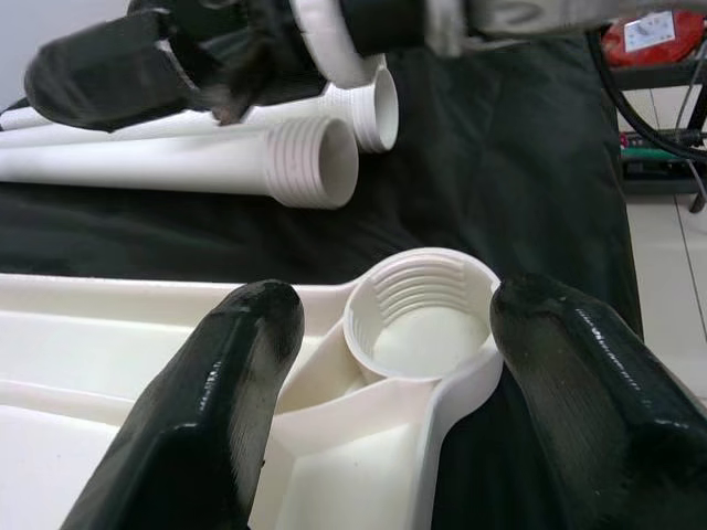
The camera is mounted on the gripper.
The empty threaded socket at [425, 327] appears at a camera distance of 6.4 in.
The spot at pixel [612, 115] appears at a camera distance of 9.8 in.
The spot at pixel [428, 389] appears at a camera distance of 5.2 in.
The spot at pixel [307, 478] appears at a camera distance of 5.6 in.
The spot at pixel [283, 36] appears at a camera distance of 4.8 in.
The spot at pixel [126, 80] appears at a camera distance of 4.6 in.
